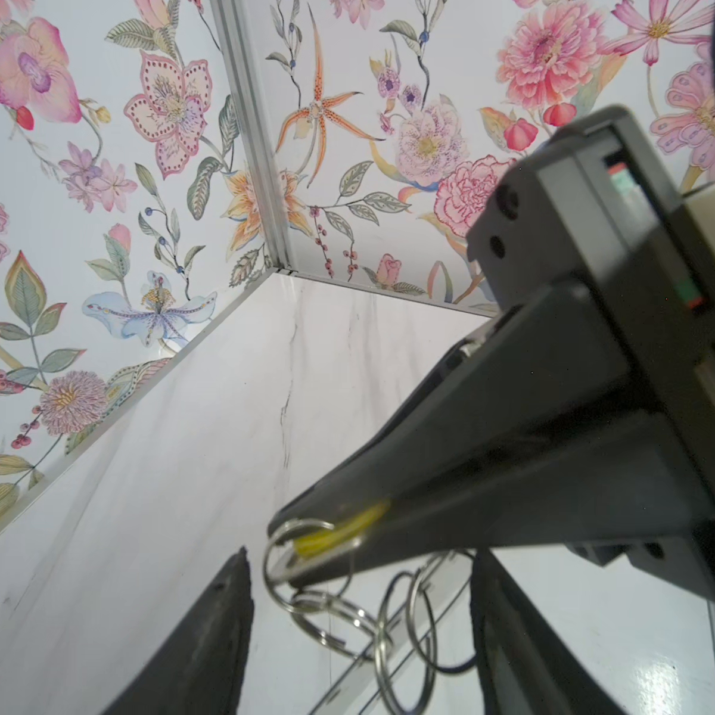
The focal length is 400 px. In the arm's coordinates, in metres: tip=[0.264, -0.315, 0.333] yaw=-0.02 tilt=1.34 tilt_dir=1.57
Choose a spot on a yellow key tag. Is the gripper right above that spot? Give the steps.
Yellow key tag: pixel (313, 546)
Going straight down, the gripper lands at: (358, 579)
Gap right in the image ≈ -0.008 m
Gap up in the image ≈ 0.000 m
Image right, in the arm's axes = (cos(yaw), sin(yaw)) = (cos(-0.02), sin(-0.02)) = (1.000, -0.020)
Image up, in the arm's axes = (-sin(yaw), cos(yaw)) = (0.020, 1.000)
Move = gap right * image right + gap up * image up = -0.008 * (1.000, -0.020) + 0.000 * (0.020, 1.000) = (-0.008, 0.000) m
Goal = tip + move = (0.264, -0.315) + (-0.008, 0.000) = (0.256, -0.315) m
Length of the move = sqrt((-0.008)^2 + 0.000^2) = 0.008 m
Lined up (within 0.02 m)? 0.008 < 0.02, so yes
